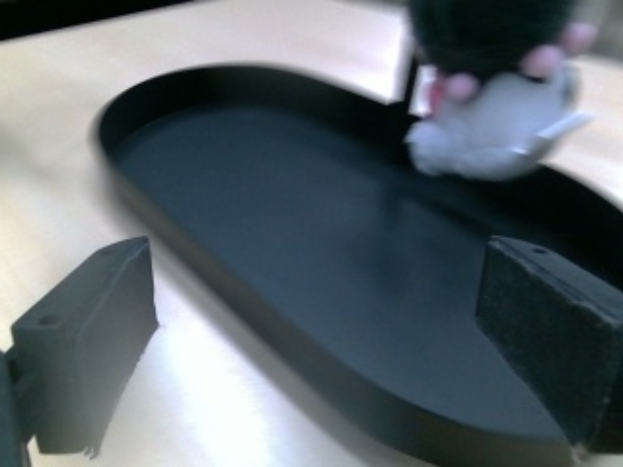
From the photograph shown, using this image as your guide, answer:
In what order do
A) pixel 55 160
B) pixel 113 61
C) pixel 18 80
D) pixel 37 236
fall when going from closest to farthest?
pixel 37 236
pixel 55 160
pixel 18 80
pixel 113 61

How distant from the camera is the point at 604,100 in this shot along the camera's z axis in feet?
1.20

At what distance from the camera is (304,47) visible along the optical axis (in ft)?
1.40

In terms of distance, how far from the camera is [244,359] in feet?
0.53

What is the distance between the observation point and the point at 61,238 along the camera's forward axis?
19.8 cm

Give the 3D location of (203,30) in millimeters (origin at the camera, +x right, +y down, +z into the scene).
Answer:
(-114, -215, 437)

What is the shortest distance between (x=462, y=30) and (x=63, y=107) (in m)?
0.27

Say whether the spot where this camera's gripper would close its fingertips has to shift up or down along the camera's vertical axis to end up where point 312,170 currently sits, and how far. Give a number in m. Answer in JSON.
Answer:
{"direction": "up", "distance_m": 0.045}

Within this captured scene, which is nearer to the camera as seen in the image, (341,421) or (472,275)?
(341,421)

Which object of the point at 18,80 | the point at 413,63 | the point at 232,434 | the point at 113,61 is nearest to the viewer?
the point at 232,434

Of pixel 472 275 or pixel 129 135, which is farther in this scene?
pixel 129 135

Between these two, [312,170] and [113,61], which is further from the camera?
[113,61]

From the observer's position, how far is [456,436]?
0.396ft

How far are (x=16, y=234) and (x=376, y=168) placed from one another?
19.8 cm

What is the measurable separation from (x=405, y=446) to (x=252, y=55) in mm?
366

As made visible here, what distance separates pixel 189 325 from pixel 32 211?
115 mm

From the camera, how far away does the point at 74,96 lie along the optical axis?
1.022 ft

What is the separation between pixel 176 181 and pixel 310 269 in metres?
0.10

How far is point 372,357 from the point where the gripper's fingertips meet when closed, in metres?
0.07

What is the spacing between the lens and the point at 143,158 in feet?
0.84

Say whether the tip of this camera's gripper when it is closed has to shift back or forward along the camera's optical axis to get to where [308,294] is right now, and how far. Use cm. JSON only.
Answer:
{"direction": "forward", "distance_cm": 7.4}

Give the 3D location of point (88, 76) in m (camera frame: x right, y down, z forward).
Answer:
(-0.187, -0.132, 0.340)

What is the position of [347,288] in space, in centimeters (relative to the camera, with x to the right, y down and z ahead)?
(1.6, 2.5, 19.0)

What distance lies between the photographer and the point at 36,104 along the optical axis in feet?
0.98

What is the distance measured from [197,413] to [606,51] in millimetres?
1481

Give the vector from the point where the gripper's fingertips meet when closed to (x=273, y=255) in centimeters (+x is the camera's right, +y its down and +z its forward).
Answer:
(-1.9, 0.4, 9.0)

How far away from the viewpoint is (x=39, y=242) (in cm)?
19.4
